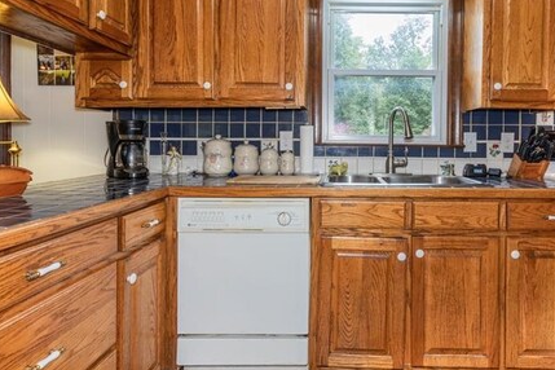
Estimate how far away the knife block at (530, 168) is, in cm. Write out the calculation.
Endpoints: (509, 166), (546, 172)
True span ~ 20.4 cm
Span in the image = sqrt((546 - 509)**2 + (172 - 166)**2) = 37 px
Focal length ~ 460 px
Distance = focal length * true span / span in the image = 460 * 20.4 / 37 = 253.6 cm
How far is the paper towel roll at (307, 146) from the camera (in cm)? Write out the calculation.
Endpoints: (307, 124), (306, 174)
True span ~ 28.7 cm
Span in the image = sqrt((307 - 306)**2 + (174 - 124)**2) = 50 px
Distance = focal length * true span / span in the image = 460 * 28.7 / 50 = 264.0 cm
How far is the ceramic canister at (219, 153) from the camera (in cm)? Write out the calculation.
Endpoints: (217, 135), (217, 177)
True span ~ 23.7 cm
Span in the image = 177 - 135 = 42 px
Distance = focal length * true span / span in the image = 460 * 23.7 / 42 = 259.6 cm
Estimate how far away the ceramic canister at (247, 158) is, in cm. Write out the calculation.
Endpoints: (246, 141), (246, 175)
True span ~ 19.3 cm
Span in the image = 175 - 141 = 34 px
Distance = focal length * true span / span in the image = 460 * 19.3 / 34 = 261.1 cm
